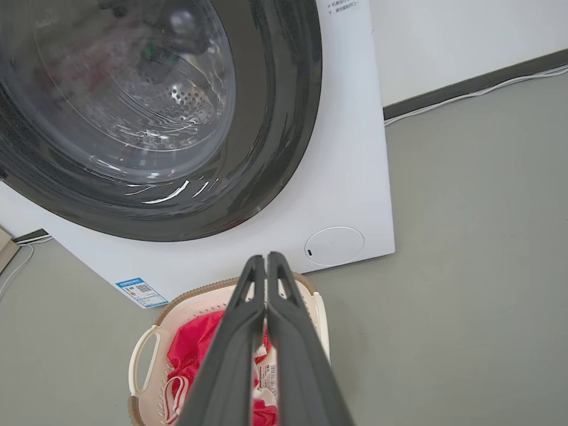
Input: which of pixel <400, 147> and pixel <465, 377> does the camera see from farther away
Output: Pixel <400, 147>.
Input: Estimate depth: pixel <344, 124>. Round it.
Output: 39 cm.
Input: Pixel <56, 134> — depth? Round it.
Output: 40 cm.
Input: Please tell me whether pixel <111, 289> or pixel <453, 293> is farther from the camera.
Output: Pixel <111, 289>.
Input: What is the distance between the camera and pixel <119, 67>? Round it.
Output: 38 cm.
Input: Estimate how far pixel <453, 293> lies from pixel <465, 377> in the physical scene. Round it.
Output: 13 cm.
